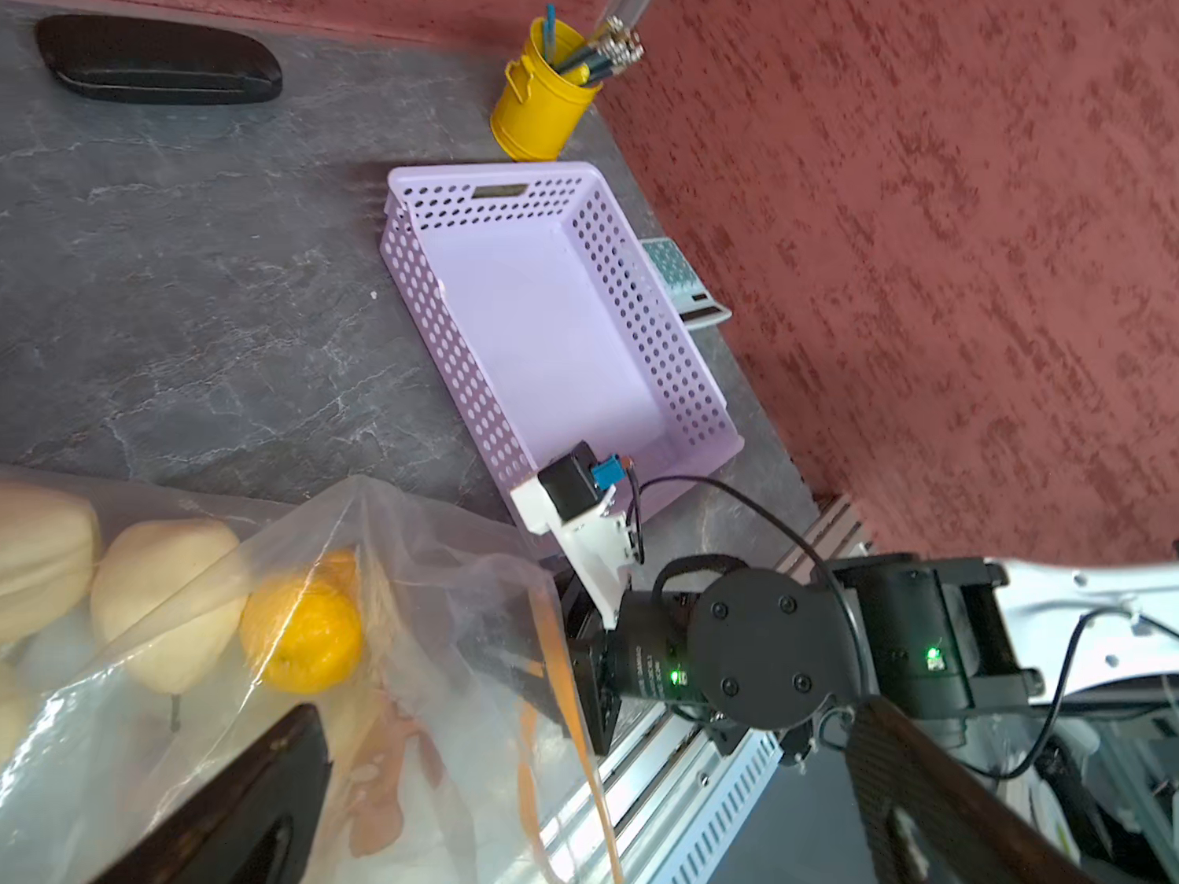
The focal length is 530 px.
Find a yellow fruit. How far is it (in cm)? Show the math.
Location: (303, 624)
Opposite edges: (286, 573), (333, 685)
Apparent size = √((333 − 286)² + (685 − 573)²) = 121 px
True size ≈ 7.1 cm
Depth = focal length × true size / apparent size = 530 × 7.1 / 121 = 31.1 cm
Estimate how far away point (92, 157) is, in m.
0.395
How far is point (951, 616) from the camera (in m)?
0.260
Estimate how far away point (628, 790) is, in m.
0.441
